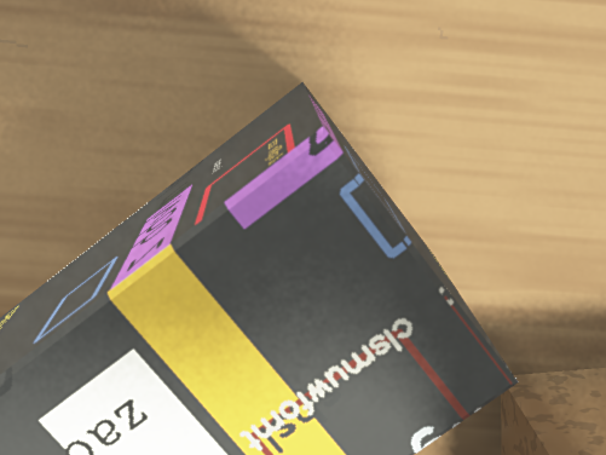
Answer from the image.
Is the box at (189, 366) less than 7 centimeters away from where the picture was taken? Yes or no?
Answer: No.
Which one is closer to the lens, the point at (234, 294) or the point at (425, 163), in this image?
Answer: The point at (234, 294).
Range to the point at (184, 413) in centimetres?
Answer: Approximately 10.3 centimeters.
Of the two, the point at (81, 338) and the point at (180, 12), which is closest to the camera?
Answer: The point at (81, 338).
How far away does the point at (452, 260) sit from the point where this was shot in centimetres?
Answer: Approximately 15.7 centimeters.
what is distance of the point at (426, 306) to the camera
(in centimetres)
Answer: Approximately 10.1 centimeters.
